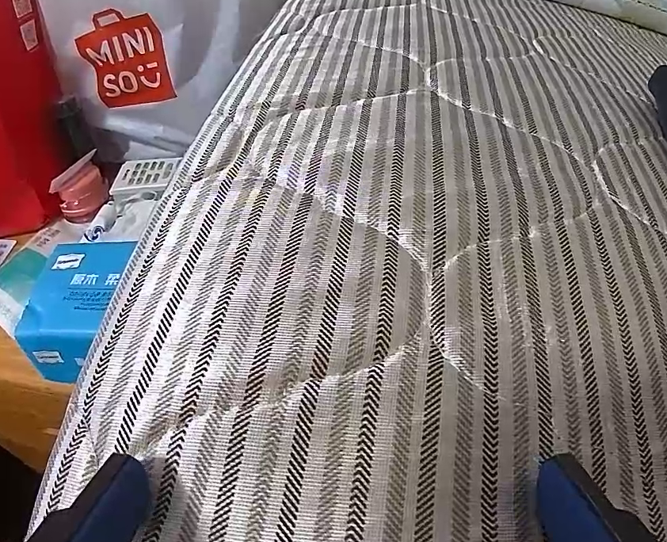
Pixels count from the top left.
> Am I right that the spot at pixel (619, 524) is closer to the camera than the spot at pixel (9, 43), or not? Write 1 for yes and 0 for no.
1
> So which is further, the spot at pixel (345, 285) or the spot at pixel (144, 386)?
spot at pixel (345, 285)
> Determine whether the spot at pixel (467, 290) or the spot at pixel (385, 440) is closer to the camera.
spot at pixel (385, 440)
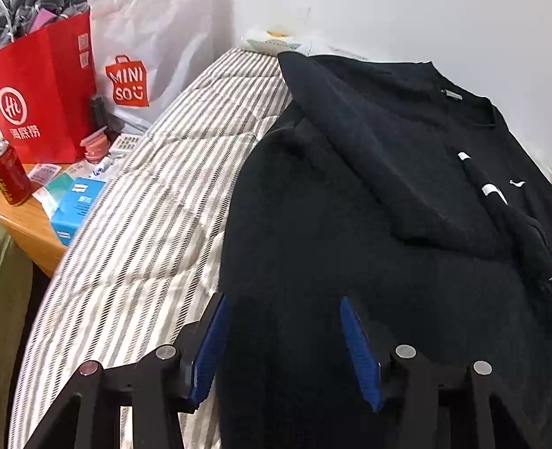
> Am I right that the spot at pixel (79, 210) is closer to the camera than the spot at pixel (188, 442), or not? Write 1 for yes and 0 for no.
0
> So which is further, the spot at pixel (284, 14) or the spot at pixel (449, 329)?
spot at pixel (284, 14)
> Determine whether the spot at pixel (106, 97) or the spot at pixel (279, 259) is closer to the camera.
spot at pixel (279, 259)
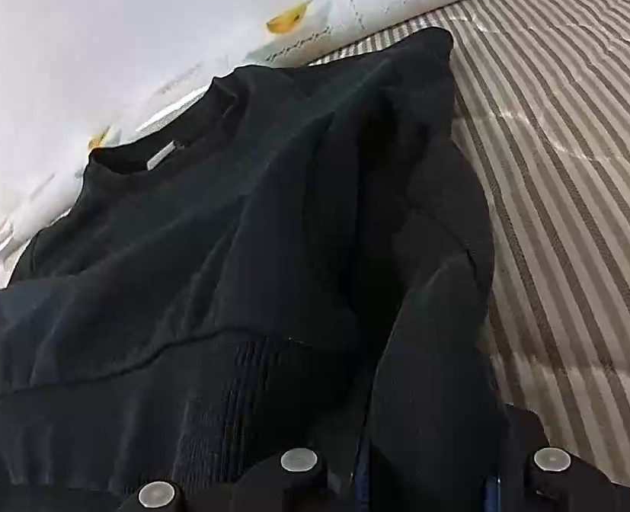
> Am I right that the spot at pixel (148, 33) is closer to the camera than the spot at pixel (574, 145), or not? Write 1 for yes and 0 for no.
0
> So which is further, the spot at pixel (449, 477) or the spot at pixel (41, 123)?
spot at pixel (41, 123)
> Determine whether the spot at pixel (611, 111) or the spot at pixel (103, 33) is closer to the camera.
spot at pixel (611, 111)
